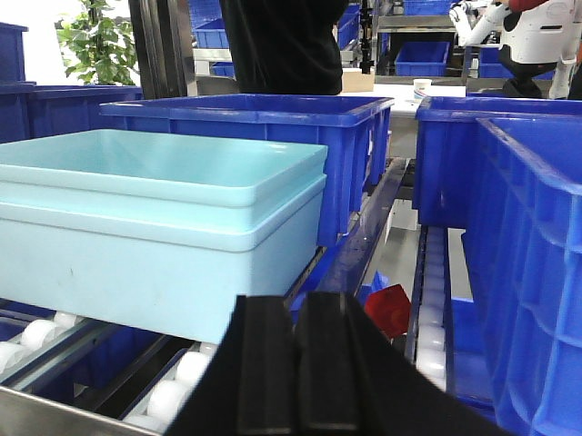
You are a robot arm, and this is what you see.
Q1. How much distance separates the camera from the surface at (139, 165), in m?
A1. about 0.562 m

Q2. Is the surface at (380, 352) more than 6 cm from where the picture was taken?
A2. yes

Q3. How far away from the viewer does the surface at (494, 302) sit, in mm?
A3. about 361 mm

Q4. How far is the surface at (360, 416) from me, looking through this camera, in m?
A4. about 0.078 m

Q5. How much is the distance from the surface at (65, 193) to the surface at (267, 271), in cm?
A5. about 16.7 cm

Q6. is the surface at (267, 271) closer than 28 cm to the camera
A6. no

